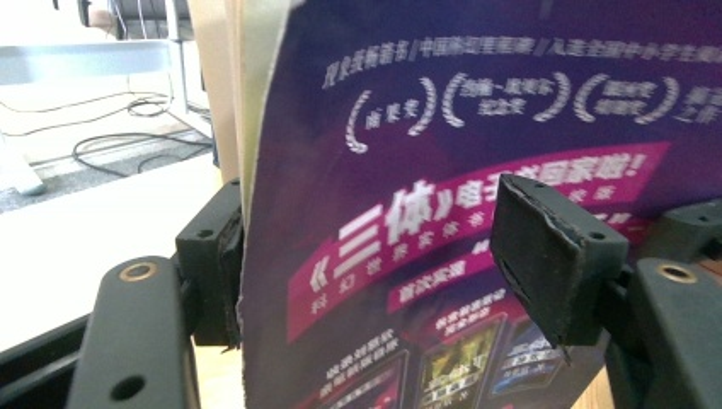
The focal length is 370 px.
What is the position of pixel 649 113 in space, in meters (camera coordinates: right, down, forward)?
(0.087, -0.028, 0.110)

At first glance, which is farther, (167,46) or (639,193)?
(167,46)

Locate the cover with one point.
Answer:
[477,171]

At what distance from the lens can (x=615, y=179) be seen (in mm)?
121

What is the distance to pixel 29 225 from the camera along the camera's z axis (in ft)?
1.09

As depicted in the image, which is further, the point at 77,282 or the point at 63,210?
the point at 63,210

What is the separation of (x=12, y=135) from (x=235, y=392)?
187.9 cm

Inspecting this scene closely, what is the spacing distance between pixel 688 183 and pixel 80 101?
7.593 ft

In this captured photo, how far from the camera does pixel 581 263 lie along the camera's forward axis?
0.07m

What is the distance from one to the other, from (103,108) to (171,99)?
327 mm

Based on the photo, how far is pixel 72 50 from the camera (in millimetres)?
1436

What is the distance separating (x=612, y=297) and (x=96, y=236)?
39.2cm

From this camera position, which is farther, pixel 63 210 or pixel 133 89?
pixel 133 89

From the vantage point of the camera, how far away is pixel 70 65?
1454 mm

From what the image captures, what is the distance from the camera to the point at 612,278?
0.248 feet

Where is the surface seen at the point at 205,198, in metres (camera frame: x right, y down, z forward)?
(-0.172, -0.007, 0.407)

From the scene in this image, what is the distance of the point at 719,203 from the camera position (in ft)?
0.42

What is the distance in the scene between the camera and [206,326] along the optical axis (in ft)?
0.26
